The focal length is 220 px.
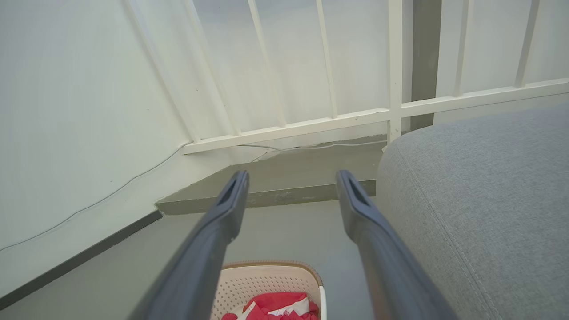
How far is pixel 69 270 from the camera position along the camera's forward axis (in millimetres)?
793

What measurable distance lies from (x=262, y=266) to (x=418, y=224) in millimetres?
322

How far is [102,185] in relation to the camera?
30.99 inches

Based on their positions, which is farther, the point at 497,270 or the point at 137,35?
the point at 137,35

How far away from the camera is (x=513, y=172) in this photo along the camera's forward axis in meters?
0.253

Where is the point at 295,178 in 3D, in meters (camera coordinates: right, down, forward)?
(0.039, 0.070, 0.825)

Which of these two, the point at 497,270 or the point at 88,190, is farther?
the point at 88,190

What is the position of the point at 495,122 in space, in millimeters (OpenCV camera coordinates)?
(349, -63, 352)

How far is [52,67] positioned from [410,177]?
39.41 inches

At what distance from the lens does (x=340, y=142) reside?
0.967 m

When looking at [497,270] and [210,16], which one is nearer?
[497,270]

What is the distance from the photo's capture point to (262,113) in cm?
103.4

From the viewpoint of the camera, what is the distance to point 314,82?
924mm

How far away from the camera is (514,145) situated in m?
0.289

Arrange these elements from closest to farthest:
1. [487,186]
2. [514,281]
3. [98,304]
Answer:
[514,281], [487,186], [98,304]

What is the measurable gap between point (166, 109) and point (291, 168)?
0.543 metres

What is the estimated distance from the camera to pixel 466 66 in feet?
2.081

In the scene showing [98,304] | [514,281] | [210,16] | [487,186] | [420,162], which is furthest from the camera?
[210,16]

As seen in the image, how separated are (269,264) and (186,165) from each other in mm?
659

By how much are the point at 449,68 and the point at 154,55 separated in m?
1.050

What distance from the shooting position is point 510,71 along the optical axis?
2.066ft

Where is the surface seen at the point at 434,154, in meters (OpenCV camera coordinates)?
(0.236, -0.008, 0.344)

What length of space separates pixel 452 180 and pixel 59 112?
1.030 metres
